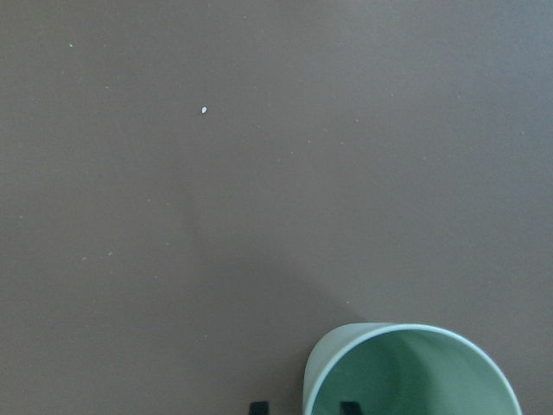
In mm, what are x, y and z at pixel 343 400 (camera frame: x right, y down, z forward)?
(35, 101, 212)

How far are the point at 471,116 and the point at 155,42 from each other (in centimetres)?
19.0

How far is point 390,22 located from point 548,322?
19.6cm

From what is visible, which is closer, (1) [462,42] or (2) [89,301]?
(2) [89,301]

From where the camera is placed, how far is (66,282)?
0.698ft

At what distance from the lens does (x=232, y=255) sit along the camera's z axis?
219 mm

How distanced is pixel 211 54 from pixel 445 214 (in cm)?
16.4

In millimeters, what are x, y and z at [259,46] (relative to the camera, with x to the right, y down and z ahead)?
(-10, -96, 237)

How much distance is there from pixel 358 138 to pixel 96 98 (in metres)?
0.151

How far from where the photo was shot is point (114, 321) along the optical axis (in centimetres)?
21.1

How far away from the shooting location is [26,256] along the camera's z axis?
0.213m

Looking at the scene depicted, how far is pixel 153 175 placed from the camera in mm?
223

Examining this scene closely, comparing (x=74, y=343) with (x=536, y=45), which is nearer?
(x=74, y=343)

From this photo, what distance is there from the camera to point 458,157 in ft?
0.769

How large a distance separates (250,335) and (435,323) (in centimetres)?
10.1

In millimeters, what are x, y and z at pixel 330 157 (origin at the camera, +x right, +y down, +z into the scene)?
(31, -30, 230)

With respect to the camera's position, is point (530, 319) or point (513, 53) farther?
point (513, 53)

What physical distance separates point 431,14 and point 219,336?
0.228 metres

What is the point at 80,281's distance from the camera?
0.213 m

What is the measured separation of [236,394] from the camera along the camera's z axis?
0.688ft

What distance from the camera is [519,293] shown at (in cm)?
22.6
